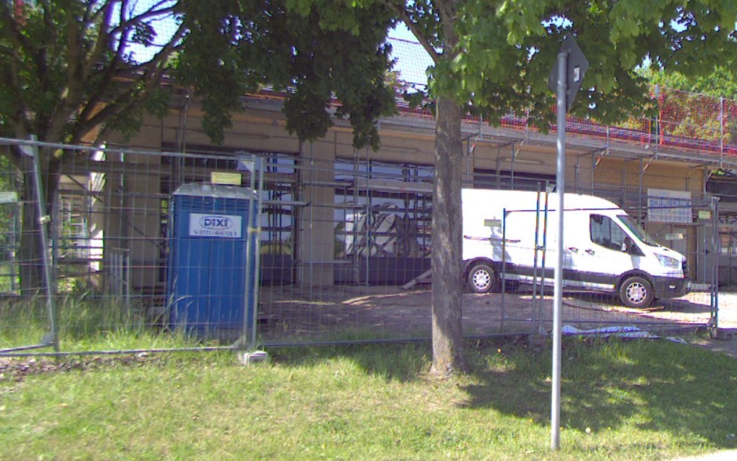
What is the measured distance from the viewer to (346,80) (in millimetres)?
9705

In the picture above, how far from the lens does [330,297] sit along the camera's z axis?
17.4 meters

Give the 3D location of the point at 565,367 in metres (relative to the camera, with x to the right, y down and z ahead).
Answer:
(2.07, 1.39, 7.26)

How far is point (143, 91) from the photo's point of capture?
43.4ft

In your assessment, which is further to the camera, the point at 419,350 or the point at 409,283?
the point at 409,283

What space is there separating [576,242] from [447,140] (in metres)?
9.70

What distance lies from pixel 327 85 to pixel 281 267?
429 inches

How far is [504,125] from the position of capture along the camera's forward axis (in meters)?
19.7

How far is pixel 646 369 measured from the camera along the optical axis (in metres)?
7.34

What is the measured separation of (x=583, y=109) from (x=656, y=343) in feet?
9.88

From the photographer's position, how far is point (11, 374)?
652cm

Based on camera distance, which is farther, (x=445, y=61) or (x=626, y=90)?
(x=626, y=90)

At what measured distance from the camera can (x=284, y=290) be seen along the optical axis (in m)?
18.6

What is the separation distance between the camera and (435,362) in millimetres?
6845

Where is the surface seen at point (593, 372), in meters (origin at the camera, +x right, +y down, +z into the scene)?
(2.35, 1.42, 7.18)

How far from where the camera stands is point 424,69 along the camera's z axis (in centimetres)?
613

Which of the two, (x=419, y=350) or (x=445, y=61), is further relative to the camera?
(x=419, y=350)

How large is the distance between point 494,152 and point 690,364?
1433 centimetres

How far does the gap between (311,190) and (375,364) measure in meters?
13.6

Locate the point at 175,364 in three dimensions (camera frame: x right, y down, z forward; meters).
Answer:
(-1.70, 1.17, 6.73)

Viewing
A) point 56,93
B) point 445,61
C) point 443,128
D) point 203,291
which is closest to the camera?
point 445,61

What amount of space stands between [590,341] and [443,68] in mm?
4004

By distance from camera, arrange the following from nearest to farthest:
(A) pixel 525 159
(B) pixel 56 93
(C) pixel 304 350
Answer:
(C) pixel 304 350, (B) pixel 56 93, (A) pixel 525 159
